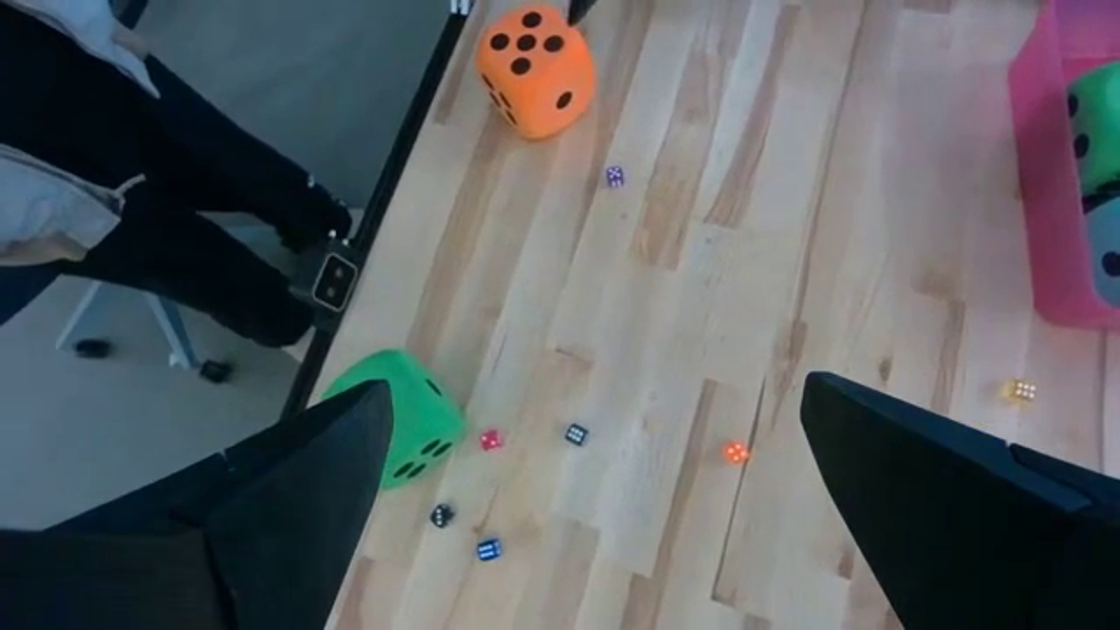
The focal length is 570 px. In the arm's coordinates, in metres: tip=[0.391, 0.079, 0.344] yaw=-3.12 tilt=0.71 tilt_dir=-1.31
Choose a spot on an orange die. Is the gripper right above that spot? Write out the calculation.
Orange die: at (534, 53)
Spot straight below the gripper: (662, 479)
Offset right in the picture ~ -0.081 m
Offset up in the picture ~ 0.329 m
Picture right, in the arm's axes = (cos(yaw), sin(yaw)) = (cos(-3.12), sin(-3.12)) = (-1.000, -0.022)
Picture up, in the arm's axes = (-sin(yaw), cos(yaw)) = (0.022, -1.000)
Move = offset right * picture right + offset up * picture up = -0.081 * (-1.000, -0.022) + 0.329 * (0.022, -1.000) = (0.088, -0.327) m
New position = tip + move = (0.391, 0.079) + (0.088, -0.327) = (0.479, -0.248) m
Length of the move = sqrt(0.088**2 + (-0.327)**2) = 0.339 m
Lined up (within 0.02 m)? 0.339 >= 0.02, so no
